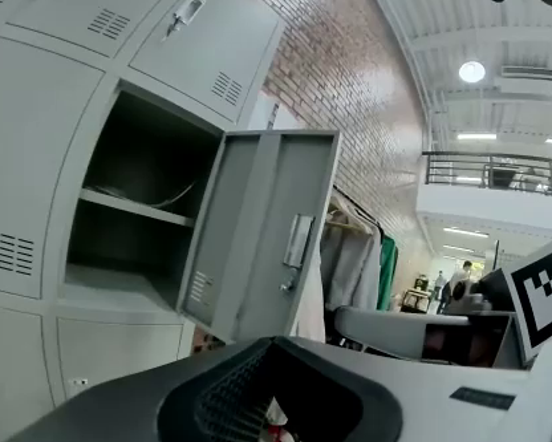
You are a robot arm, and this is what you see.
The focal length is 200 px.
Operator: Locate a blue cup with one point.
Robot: I don't see the blue cup anywhere in the frame.
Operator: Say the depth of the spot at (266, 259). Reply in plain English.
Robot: Roughly 34.2 cm from the viewpoint.
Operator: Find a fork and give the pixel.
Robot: I'd need a view that shows the fork, and this one doesn't.
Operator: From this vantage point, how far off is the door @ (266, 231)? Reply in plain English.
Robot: Depth: 35.2 cm.
